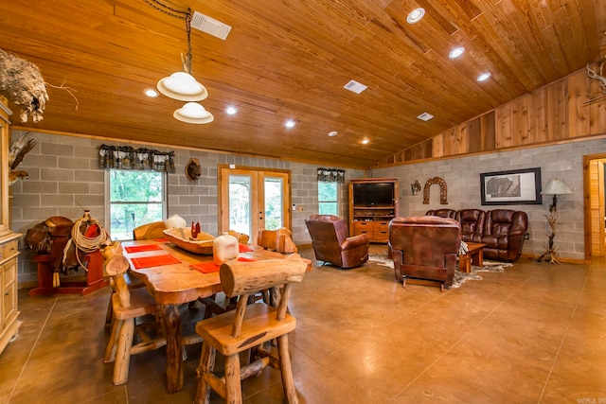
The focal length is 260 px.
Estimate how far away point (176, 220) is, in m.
3.029
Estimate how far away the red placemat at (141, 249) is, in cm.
237.1
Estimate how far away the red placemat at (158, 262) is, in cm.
180.2
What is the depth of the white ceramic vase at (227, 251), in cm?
171.3
